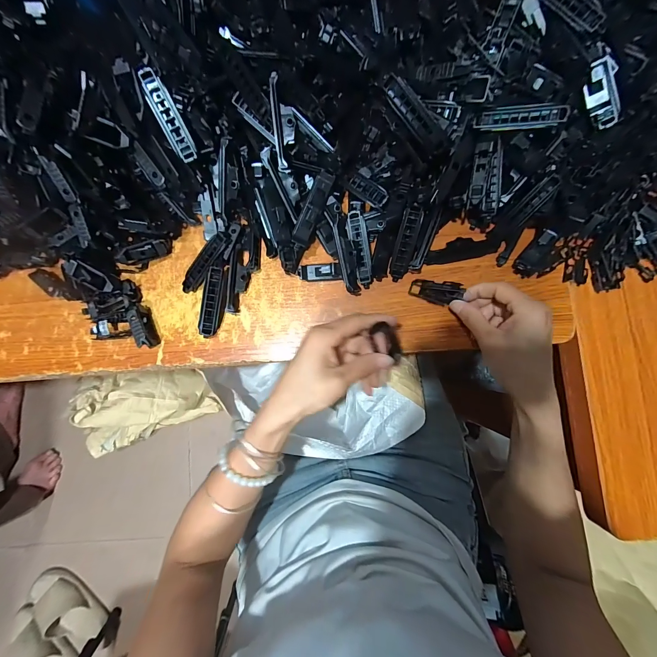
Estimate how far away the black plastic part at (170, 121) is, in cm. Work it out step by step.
Edges: (142, 67), (192, 161)
True size ≈ 9.7 cm
Size in pixels = √((192 − 142)² + (161 − 67)²) = 106 px
Focal length ≈ 300 px
Distance from the camera = focal length × true size ÷ size in pixels = 300 × 9.7 ÷ 106 = 27.5 cm
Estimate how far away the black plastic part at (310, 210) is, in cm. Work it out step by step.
Edges: (327, 172), (297, 247)
True size ≈ 8.2 cm
Size in pixels = √((327 − 297)² + (247 − 172)²) = 81 px
Distance from the camera = focal length × true size ÷ size in pixels = 300 × 8.2 ÷ 81 = 30.4 cm
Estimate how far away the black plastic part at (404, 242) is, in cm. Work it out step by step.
Edges: (417, 204), (395, 281)
True size ≈ 8.5 cm
Size in pixels = √((417 − 395)² + (281 − 204)²) = 80 px
Distance from the camera = focal length × true size ÷ size in pixels = 300 × 8.5 ÷ 80 = 31.9 cm
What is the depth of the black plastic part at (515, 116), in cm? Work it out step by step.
Edges: (474, 121), (569, 114)
True size ≈ 8.6 cm
Size in pixels = √((569 − 474)² + (121 − 114)²) = 95 px
Distance from the camera = focal length × true size ÷ size in pixels = 300 × 8.6 ÷ 95 = 27.2 cm
